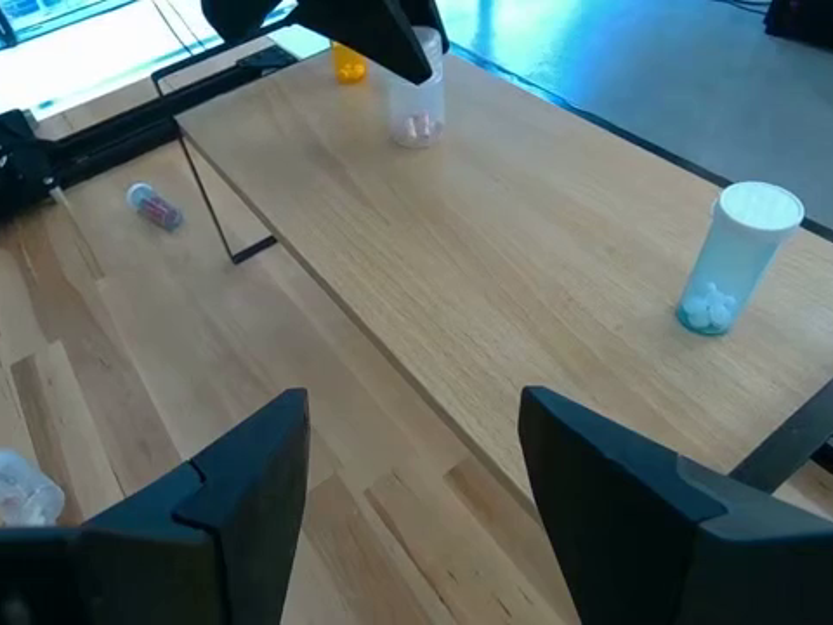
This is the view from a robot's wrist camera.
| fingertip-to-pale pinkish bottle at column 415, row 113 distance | 0.263 meters |
